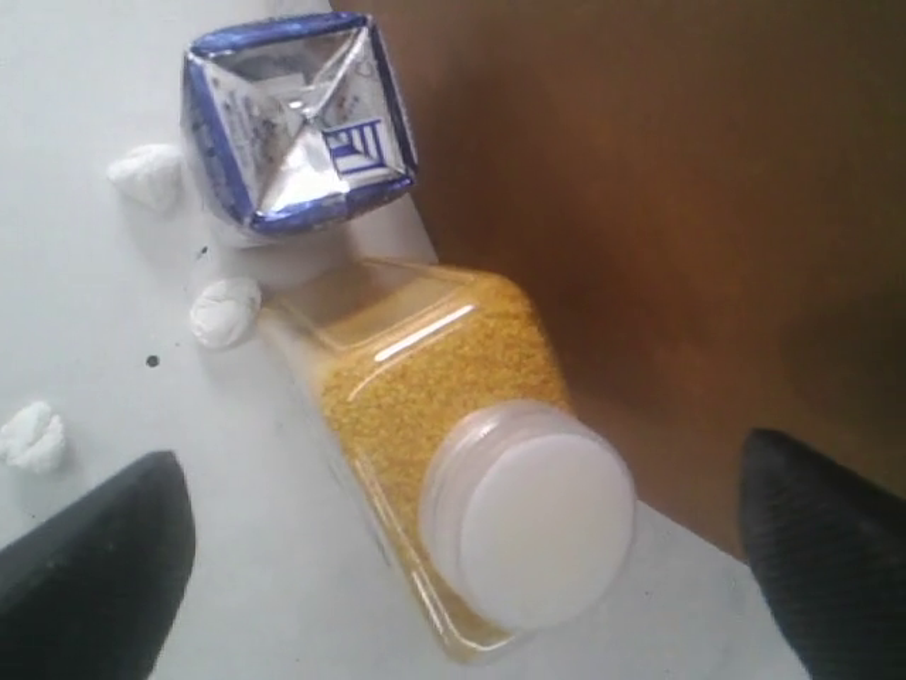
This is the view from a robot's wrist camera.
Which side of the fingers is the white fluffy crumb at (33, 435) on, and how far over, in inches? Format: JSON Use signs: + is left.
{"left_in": 5.3}
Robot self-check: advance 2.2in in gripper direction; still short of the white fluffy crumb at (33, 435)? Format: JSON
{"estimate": true}
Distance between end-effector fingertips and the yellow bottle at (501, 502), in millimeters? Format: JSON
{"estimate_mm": 9}
